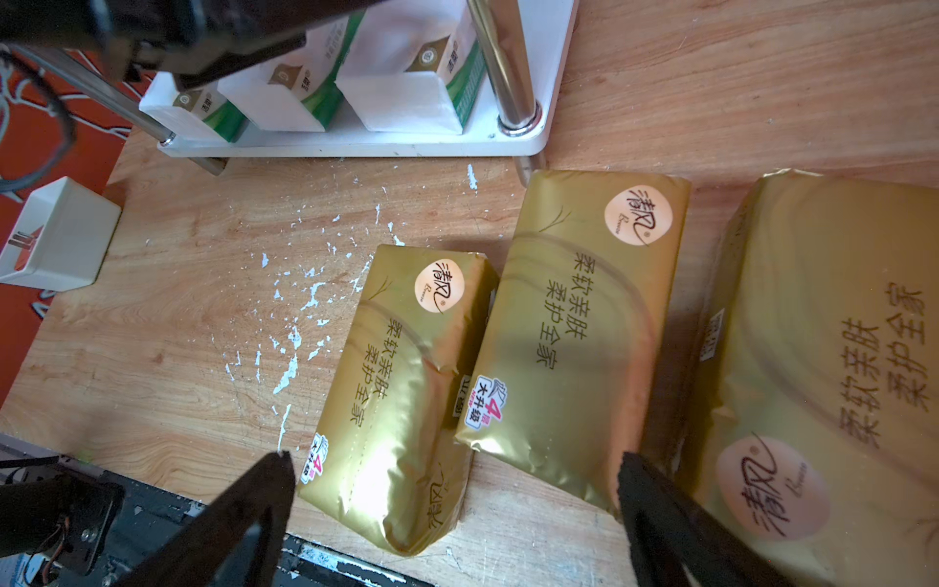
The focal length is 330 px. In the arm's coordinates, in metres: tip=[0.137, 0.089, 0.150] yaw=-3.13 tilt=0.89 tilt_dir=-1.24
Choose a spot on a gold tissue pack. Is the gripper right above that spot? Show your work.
Gold tissue pack: pixel (810, 451)
Spot straight below the gripper: (513, 454)
Error right in the image ≈ 0.109 m
Error up in the image ≈ 0.006 m
Image right, in the arm's axes = (cos(yaw), sin(yaw)) = (cos(-3.13), sin(-3.13)) = (-1.000, -0.012)
Image up, in the arm's axes = (-sin(yaw), cos(yaw)) = (0.012, -1.000)
Move = error right * image right + error up * image up = 0.109 * (-1.000, -0.012) + 0.006 * (0.012, -1.000) = (-0.109, -0.007) m
Goal = tip + move = (0.137, 0.089) + (-0.109, -0.007) = (0.028, 0.082) m
Distance to move = sqrt((-0.109)^2 + (-0.007)^2) = 0.109 m
Lined up (within 0.02 m)? 0.109 >= 0.02, so no
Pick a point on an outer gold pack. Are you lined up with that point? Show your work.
Outer gold pack: pixel (386, 469)
Spot straight below the gripper: (513, 454)
Error right in the image ≈ -0.066 m
Error up in the image ≈ -0.009 m
Image right, in the arm's axes = (cos(yaw), sin(yaw)) = (cos(-3.13), sin(-3.13)) = (-1.000, -0.012)
Image up, in the arm's axes = (-sin(yaw), cos(yaw)) = (0.012, -1.000)
Move = error right * image right + error up * image up = -0.066 * (-1.000, -0.012) + (-0.009) * (0.012, -1.000) = (0.066, 0.010) m
Goal = tip + move = (0.137, 0.089) + (0.066, 0.010) = (0.203, 0.099) m
Distance to move = sqrt(0.066^2 + 0.010^2) = 0.067 m
Lined up (within 0.02 m)? 0.067 >= 0.02, so no
